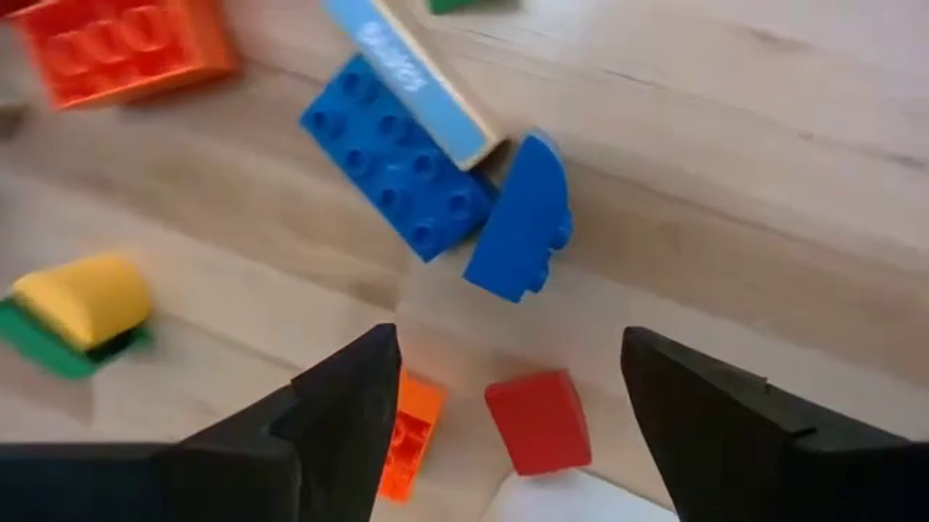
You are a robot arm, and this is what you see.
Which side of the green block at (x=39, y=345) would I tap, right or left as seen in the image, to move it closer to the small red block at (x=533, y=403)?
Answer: left
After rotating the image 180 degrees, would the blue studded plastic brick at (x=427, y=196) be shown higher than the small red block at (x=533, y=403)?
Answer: no
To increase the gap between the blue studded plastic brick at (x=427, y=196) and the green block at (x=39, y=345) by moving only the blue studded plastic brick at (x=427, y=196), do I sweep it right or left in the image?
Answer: right
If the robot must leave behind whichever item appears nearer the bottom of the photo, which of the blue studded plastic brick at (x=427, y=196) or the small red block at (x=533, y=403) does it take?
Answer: the blue studded plastic brick
